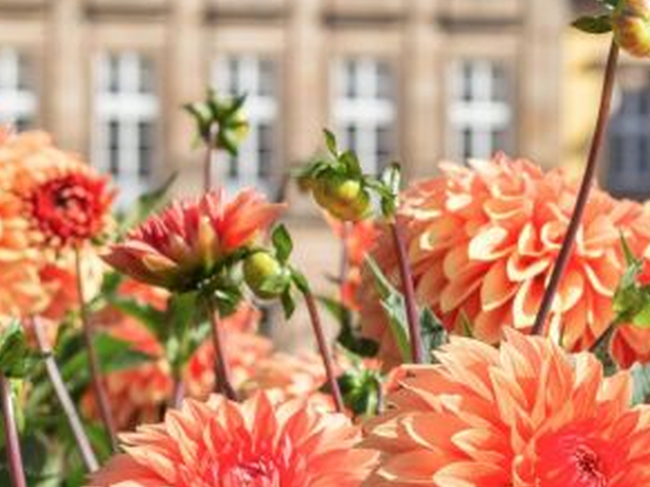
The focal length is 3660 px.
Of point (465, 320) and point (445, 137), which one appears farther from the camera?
point (445, 137)

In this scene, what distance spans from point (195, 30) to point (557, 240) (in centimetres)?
4025

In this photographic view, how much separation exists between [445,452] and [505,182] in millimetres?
607

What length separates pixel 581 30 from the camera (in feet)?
9.02

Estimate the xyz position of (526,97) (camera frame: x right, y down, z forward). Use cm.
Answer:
(240, -175, 4371)

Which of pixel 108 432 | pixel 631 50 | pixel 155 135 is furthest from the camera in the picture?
pixel 155 135

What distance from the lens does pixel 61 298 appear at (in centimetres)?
391

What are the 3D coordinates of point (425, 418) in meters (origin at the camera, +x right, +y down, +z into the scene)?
(0.06, 0.11, 2.36)

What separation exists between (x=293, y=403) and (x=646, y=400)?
31cm

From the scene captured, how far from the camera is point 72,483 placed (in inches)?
138

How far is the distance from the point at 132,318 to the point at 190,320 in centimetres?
56

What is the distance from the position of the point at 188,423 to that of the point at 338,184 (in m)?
0.25

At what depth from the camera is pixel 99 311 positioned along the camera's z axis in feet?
13.2

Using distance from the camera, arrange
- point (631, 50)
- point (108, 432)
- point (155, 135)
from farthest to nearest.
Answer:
point (155, 135) > point (108, 432) > point (631, 50)

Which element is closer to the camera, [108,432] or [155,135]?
[108,432]

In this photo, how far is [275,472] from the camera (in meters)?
2.48

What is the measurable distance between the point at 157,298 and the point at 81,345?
9 centimetres

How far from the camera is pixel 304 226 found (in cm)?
3915

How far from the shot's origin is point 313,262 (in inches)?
1516

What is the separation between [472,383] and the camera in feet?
7.77

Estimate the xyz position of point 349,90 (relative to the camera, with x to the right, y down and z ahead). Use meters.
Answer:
(0.29, -1.83, 43.81)

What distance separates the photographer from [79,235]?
3554 millimetres

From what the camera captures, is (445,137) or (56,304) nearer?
(56,304)
